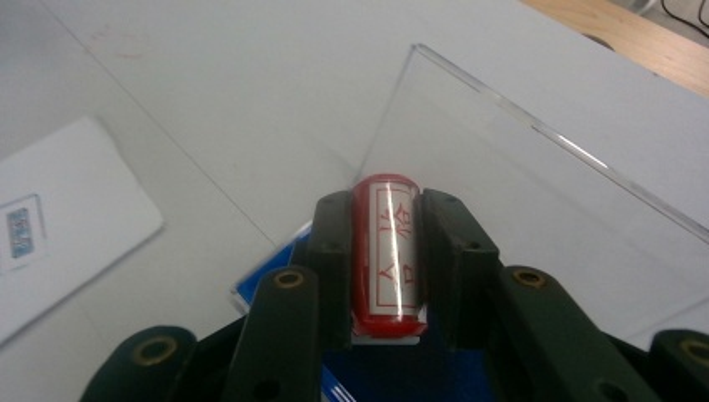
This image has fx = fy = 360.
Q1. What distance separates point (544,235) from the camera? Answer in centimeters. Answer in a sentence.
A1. Point (544,235) has a depth from the camera of 21.2 centimetres.

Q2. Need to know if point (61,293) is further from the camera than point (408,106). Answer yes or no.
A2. no

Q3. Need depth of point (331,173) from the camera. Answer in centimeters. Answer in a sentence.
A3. In camera coordinates, point (331,173) has a depth of 22.7 centimetres.

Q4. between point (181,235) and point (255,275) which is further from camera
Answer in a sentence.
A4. Of point (181,235) and point (255,275), the more distant from the viewpoint is point (181,235).

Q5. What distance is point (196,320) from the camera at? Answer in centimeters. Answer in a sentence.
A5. The camera sees point (196,320) at a depth of 18.3 centimetres.

